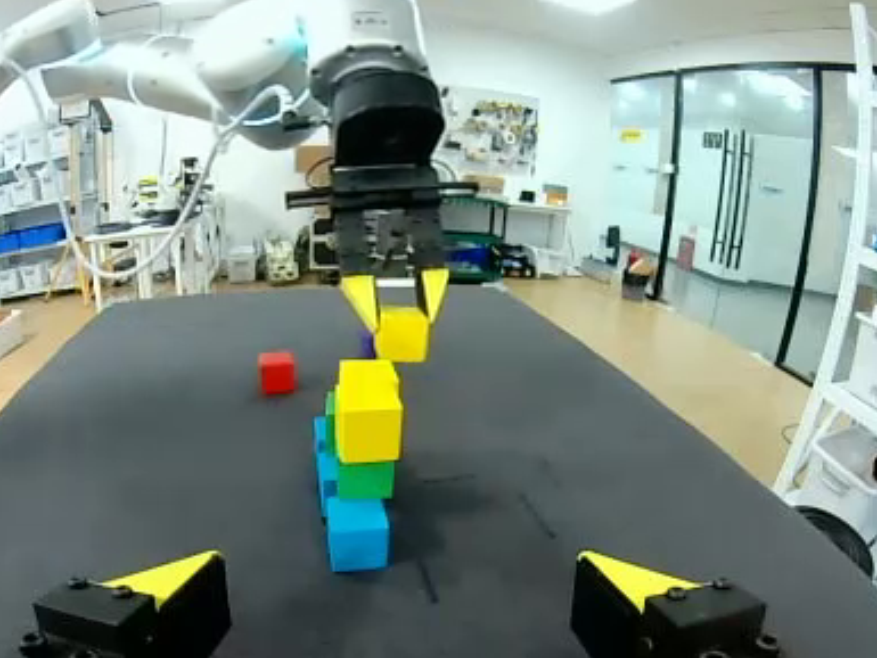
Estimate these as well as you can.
| measured distance the yellow cube at pixel (370, 408) to the small red plastic cube at pixel (279, 367) | 22.2 centimeters |
| breadth of the yellow cube at pixel (370, 408) | 3.1 centimeters |
| closer: the yellow cube at pixel (370, 408) or the small red plastic cube at pixel (279, 367) | the yellow cube |
